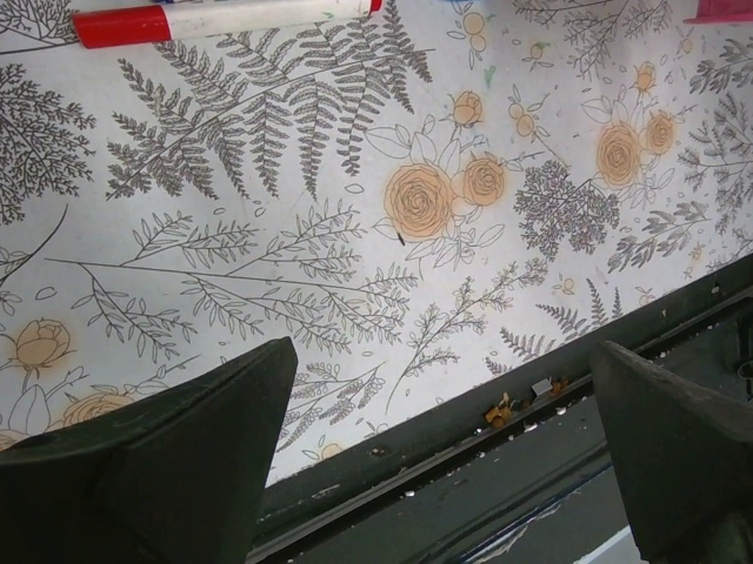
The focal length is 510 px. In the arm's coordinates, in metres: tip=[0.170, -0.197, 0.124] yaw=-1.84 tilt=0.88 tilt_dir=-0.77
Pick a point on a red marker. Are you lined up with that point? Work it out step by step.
Red marker: pixel (146, 24)
Spot straight below the gripper: (327, 298)
Error right in the picture ≈ -0.070 m
Error up in the picture ≈ 0.112 m
Picture right, in the arm's axes = (cos(yaw), sin(yaw)) = (cos(-1.84), sin(-1.84)) = (-0.266, -0.964)
Picture up, in the arm's axes = (-sin(yaw), cos(yaw)) = (0.964, -0.266)
Move = error right × picture right + error up × picture up = -0.070 × (-0.266, -0.964) + 0.112 × (0.964, -0.266) = (0.127, 0.038) m
Target = tip + move = (0.170, -0.197) + (0.127, 0.038) = (0.297, -0.159) m
Length of the move = √(0.127² + 0.038²) = 0.133 m
Lined up (within 0.02 m)? 0.133 ≥ 0.02, so no
